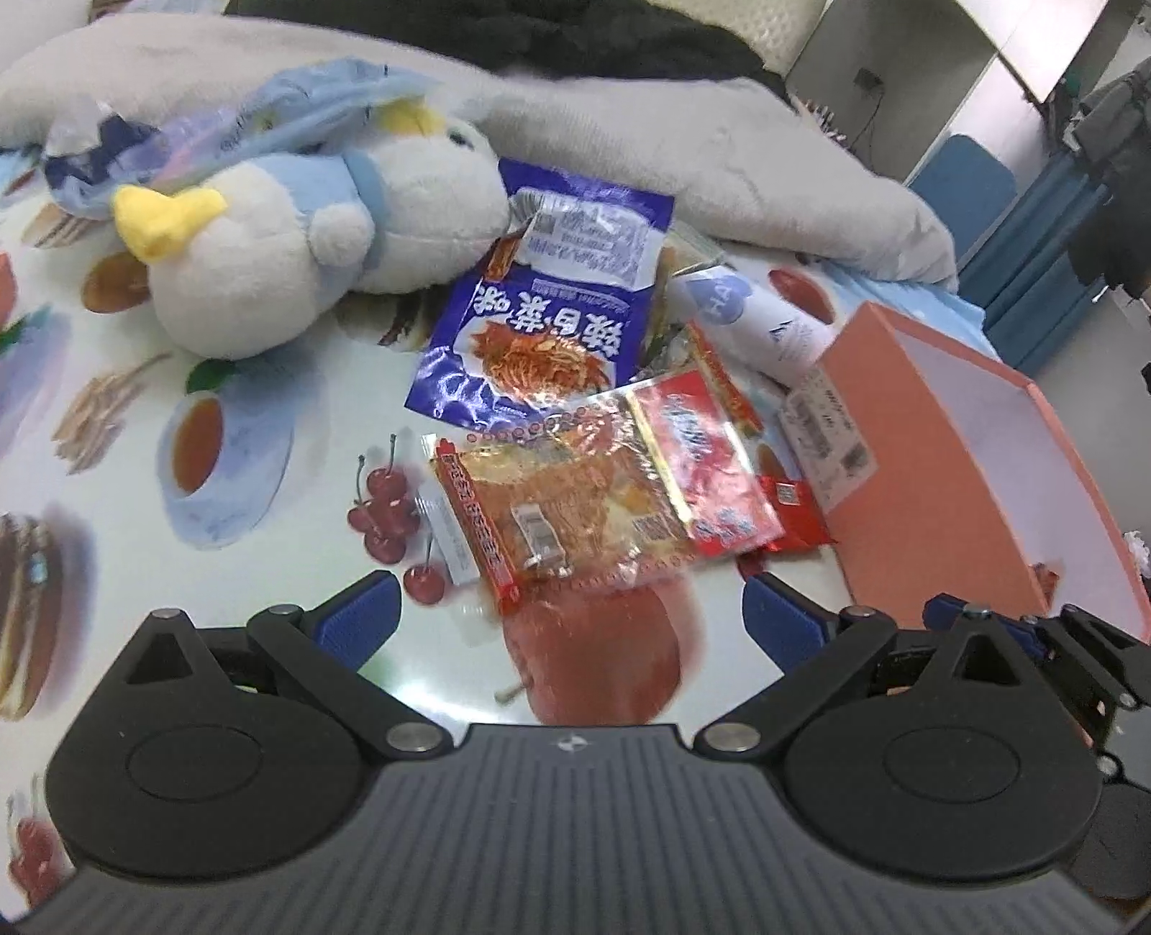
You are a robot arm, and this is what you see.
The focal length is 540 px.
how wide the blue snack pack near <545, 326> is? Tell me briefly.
About 113 mm across.

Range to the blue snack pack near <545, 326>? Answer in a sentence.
I'd estimate 294 mm.

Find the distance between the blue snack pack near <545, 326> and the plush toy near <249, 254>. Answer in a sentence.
That's roughly 163 mm.

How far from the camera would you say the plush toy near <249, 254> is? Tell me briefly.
Estimated at 184 mm.

